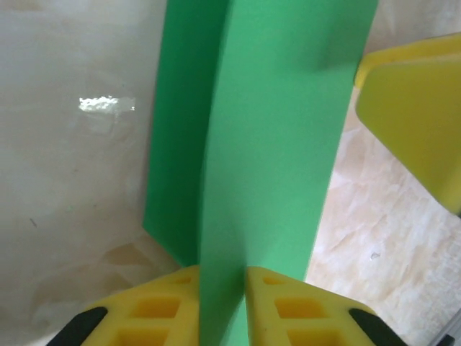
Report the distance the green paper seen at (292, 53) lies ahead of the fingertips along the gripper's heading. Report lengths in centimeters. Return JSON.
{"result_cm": 4.3}

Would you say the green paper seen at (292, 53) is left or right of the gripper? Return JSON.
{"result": "right"}

